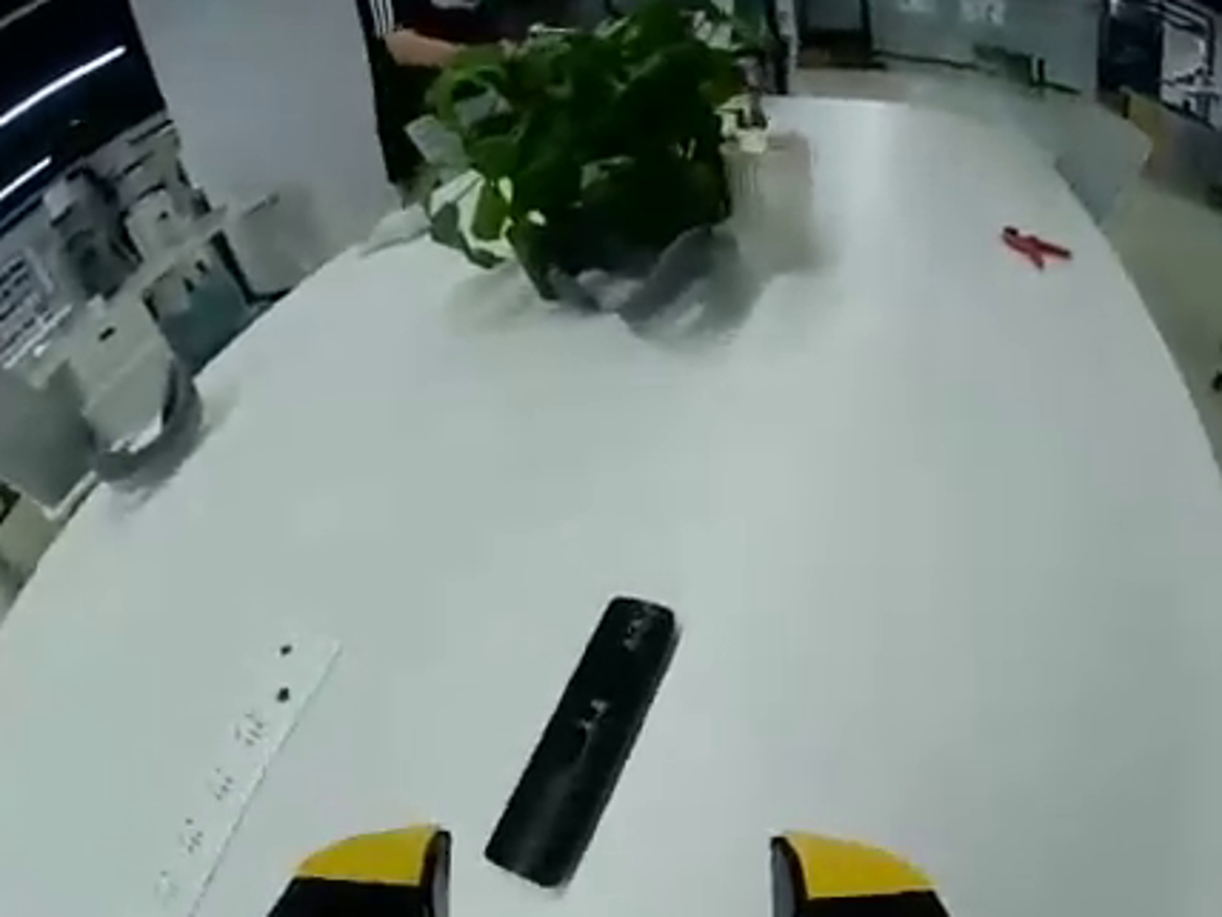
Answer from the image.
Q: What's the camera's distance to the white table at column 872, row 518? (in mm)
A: Somewhere near 335 mm.
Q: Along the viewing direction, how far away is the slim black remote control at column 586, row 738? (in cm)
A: Approximately 27.6 cm.
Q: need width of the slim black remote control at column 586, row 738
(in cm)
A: Somewhere near 4.3 cm.
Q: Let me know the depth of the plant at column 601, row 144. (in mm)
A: Depth: 447 mm.
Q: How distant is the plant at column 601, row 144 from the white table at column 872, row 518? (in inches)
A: Looks like 15.1 in.
